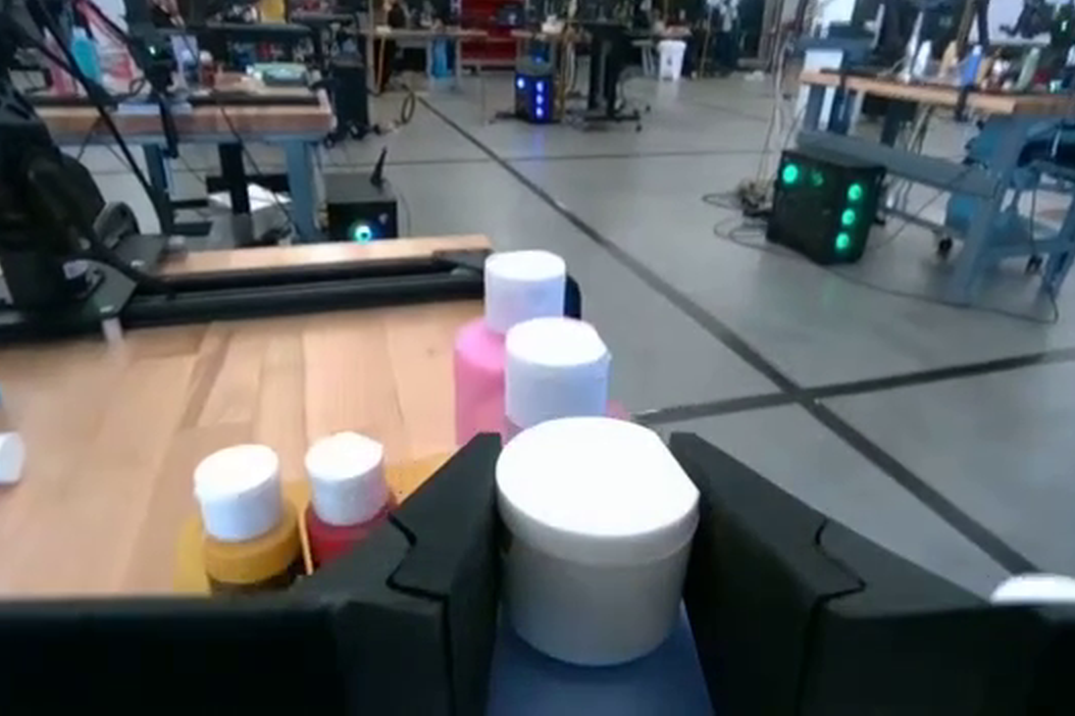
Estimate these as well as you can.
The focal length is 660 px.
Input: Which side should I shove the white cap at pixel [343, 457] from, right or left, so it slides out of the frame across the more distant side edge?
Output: left
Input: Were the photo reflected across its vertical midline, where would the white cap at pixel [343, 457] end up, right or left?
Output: right
